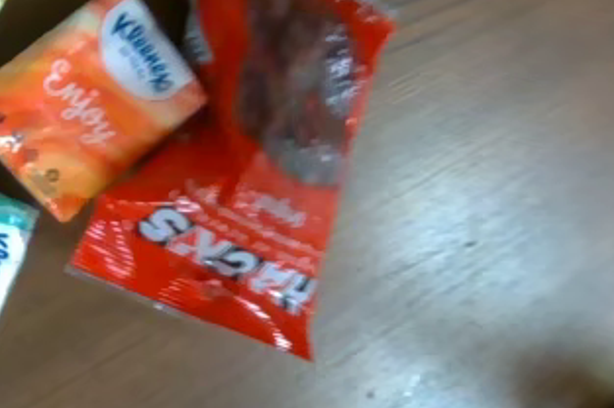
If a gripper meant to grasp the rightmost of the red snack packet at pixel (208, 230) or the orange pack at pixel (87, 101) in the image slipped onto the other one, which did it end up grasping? The orange pack.
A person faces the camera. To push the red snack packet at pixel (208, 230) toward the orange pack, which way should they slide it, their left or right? Right.
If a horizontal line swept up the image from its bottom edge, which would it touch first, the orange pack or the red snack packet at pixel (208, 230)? The red snack packet.
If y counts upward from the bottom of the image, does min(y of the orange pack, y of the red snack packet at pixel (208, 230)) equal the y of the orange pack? No.
